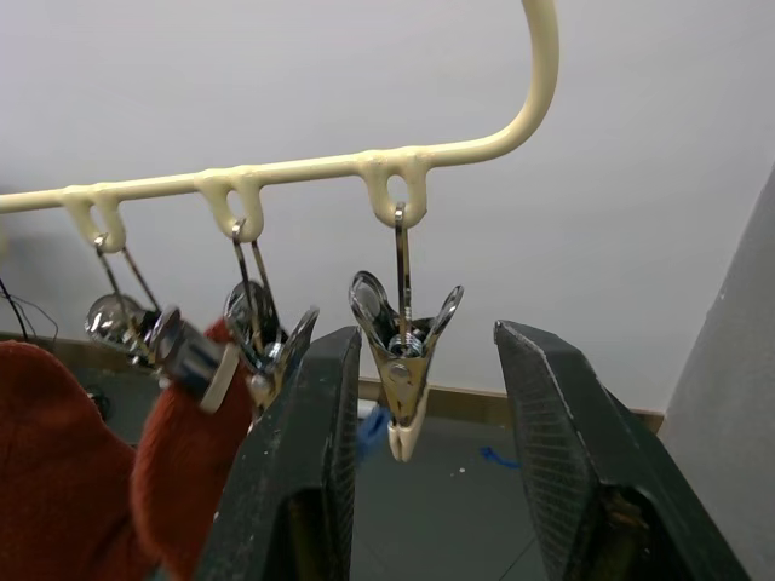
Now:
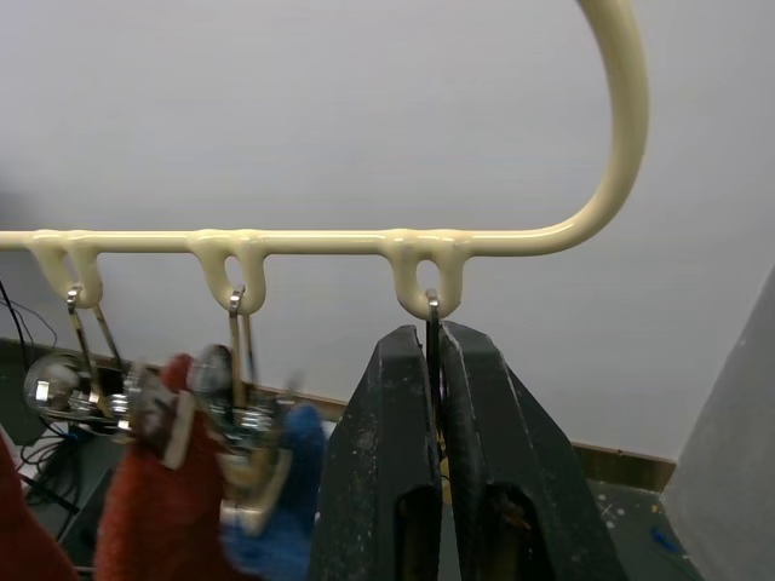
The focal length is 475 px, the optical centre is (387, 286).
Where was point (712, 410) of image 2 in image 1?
[696, 363]
